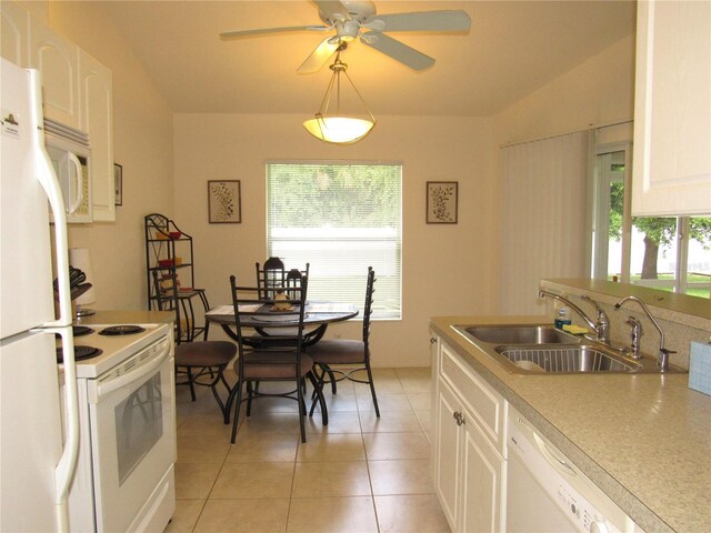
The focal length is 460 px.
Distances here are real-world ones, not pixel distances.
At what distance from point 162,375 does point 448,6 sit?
275 cm

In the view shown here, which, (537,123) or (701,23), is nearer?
(701,23)

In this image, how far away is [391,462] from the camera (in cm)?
269

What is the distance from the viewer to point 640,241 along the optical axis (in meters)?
3.38

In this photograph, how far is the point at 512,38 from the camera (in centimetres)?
326

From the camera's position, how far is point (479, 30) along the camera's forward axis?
323cm

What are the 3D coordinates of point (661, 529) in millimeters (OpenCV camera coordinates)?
(469, 403, 710)

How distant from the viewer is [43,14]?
6.72 ft

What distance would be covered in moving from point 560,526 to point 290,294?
3322mm

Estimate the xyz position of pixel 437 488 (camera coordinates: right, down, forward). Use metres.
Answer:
(0.38, 1.02, 2.14)

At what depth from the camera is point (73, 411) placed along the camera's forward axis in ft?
3.82

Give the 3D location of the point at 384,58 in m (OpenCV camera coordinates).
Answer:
(0.23, -1.61, 3.57)

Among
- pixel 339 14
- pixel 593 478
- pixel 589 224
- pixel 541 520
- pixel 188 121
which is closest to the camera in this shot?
pixel 593 478

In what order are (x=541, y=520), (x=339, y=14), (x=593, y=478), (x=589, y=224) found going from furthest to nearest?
(x=589, y=224), (x=339, y=14), (x=541, y=520), (x=593, y=478)

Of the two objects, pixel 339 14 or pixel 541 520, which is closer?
pixel 541 520

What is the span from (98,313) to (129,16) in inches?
80.1

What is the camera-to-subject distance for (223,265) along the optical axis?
14.9 feet

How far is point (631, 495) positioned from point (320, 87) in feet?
12.6

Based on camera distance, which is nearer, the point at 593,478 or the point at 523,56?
the point at 593,478

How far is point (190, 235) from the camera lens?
4492mm

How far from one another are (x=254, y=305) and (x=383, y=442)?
1478mm

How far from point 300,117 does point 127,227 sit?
6.37 ft

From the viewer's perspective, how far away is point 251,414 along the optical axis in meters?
3.39
